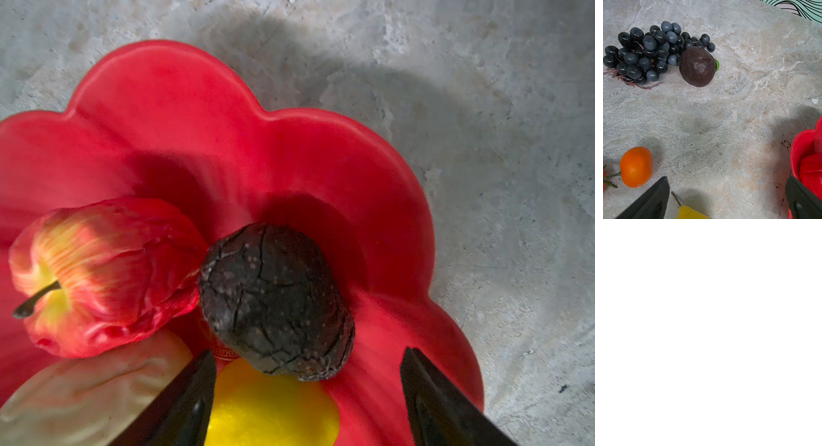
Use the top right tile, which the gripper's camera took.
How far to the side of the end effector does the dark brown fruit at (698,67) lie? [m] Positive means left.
+0.043
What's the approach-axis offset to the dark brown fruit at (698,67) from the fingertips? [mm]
144
